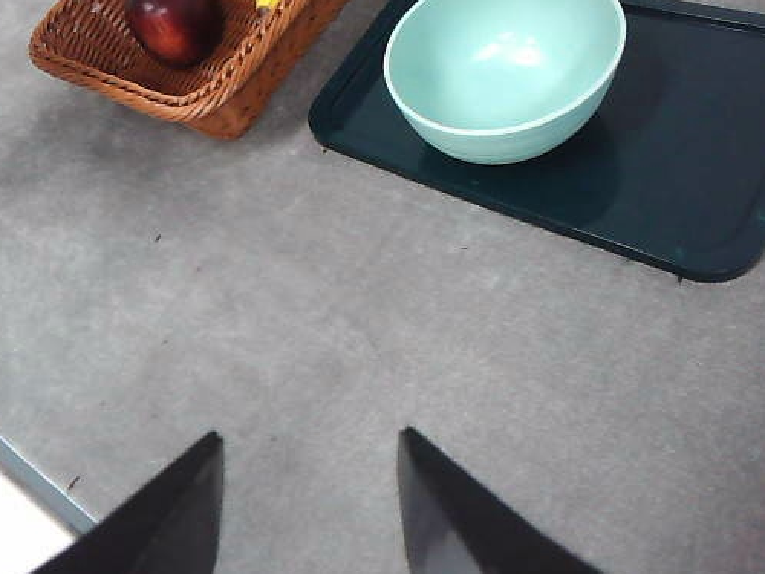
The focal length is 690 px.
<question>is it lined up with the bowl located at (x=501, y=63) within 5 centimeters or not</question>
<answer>no</answer>
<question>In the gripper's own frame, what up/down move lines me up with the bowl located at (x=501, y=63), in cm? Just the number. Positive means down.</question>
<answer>-4.8</answer>
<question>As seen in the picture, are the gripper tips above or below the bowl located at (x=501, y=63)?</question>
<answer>below</answer>
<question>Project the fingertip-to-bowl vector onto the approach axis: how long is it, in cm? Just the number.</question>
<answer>32.4</answer>
